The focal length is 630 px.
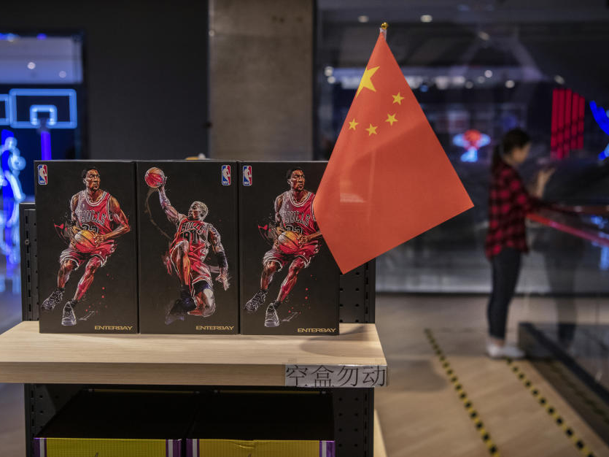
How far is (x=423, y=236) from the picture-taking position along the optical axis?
685 centimetres

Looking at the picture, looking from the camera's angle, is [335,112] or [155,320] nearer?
[155,320]

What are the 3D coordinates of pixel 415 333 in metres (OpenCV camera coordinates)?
(0.87, 0.82, 4.94)

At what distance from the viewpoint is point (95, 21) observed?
542 cm

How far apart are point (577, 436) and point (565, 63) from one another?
14.8 ft

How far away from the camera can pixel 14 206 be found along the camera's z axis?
25.7 ft

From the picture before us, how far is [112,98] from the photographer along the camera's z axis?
5.51m

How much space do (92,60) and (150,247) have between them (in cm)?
479

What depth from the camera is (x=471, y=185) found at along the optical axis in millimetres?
6513

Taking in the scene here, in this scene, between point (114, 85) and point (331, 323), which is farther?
point (114, 85)

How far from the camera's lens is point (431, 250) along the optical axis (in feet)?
22.6

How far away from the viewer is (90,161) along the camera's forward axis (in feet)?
3.91

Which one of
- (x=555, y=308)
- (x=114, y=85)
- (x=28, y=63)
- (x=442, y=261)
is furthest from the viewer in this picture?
(x=28, y=63)

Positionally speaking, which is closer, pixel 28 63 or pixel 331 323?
pixel 331 323

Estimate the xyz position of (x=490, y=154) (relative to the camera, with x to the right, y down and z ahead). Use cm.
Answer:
(191, -76, 646)

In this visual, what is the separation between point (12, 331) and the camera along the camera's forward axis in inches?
49.1

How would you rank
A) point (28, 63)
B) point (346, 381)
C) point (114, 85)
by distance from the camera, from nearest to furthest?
point (346, 381)
point (114, 85)
point (28, 63)

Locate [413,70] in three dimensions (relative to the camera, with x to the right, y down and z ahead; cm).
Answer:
(111, -162, 645)

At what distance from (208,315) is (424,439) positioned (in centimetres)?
219

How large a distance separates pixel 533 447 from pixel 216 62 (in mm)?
3148

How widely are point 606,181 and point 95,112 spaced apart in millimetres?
5043

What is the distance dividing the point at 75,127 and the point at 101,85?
13.7 feet

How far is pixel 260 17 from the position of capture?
4391 mm
